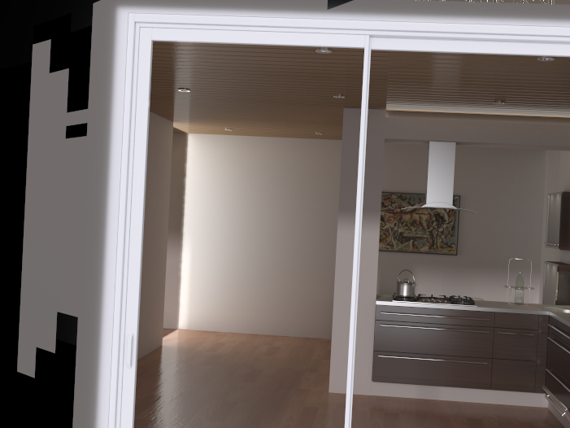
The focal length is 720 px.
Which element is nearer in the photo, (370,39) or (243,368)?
(370,39)

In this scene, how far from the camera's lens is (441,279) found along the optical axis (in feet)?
31.4

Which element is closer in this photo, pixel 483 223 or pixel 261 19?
pixel 261 19

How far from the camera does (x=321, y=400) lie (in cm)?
650

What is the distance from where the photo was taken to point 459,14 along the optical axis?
3.30 m

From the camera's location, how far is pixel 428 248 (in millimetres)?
9570

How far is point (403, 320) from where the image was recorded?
6653 mm

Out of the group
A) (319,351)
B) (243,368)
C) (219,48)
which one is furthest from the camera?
(319,351)

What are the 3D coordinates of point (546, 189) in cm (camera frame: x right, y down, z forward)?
(343, -32, 931)

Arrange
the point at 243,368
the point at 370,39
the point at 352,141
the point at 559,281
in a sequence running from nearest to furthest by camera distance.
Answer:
the point at 370,39 → the point at 352,141 → the point at 559,281 → the point at 243,368

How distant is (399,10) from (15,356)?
2.47m

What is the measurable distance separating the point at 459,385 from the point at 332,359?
3.95 feet

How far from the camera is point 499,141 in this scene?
6.62 metres

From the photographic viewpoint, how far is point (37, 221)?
3.56m

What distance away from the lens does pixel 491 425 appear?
5920 mm

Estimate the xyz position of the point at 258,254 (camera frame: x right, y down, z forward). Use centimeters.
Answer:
(-35, 55, 989)

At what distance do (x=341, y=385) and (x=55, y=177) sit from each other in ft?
13.3

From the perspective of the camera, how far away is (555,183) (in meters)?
8.79

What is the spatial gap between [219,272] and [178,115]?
2.67 metres

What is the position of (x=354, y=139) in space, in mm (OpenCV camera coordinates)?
(654, -703, 6799)

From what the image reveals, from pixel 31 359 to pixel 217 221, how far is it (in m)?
6.45

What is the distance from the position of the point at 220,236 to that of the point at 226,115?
8.31 ft

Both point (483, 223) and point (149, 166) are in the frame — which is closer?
point (149, 166)
